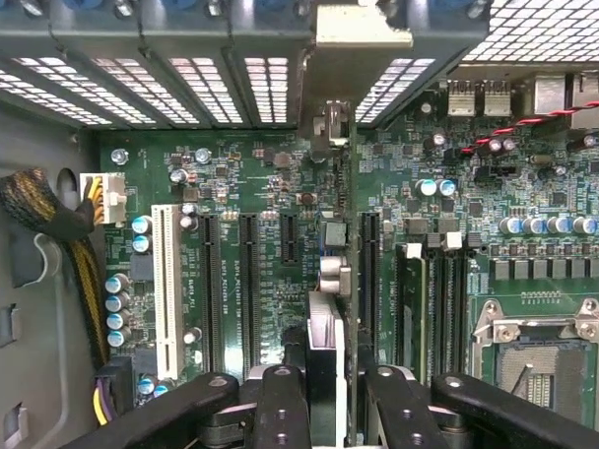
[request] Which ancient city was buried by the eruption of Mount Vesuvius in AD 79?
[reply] Pompeii
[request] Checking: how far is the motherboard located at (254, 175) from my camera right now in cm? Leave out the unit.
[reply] 19.9
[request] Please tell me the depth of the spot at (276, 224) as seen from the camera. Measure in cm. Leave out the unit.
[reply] 20.0
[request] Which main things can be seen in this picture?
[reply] Gripper, motherboard, upright card, expansion slots, capacitors, processor socket, cables, metal case
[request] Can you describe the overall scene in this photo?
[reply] A robot gripper reaches into an open metal computer case and holds a card standing upright over a green circuit board. The board is covered with expansion slots, capacitors and small chips, with a processor socket at the lower right. Bundled cables run down the left side, and perforated metal slot covers line the top.
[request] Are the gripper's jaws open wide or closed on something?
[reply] Closed on something
